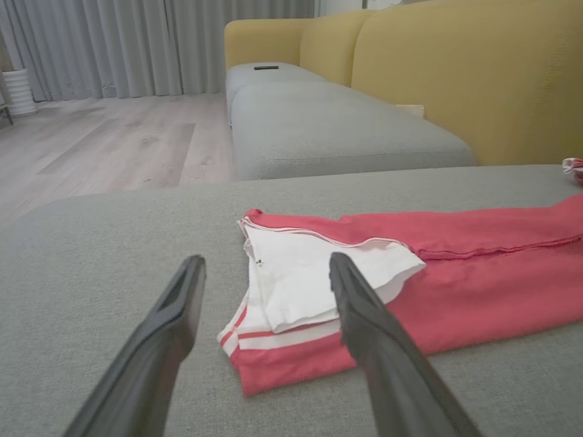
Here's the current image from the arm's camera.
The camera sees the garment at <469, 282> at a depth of 26.7 cm.
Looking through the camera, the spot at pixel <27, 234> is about 36.5 cm away.
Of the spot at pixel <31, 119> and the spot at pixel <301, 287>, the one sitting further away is the spot at pixel <31, 119>.
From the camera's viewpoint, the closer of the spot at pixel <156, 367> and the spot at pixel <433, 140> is the spot at pixel <156, 367>.
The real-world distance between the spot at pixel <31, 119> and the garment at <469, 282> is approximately 341.5 cm.
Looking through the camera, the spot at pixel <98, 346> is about 22.2 cm away.
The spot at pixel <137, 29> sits 320.1 cm from the camera.
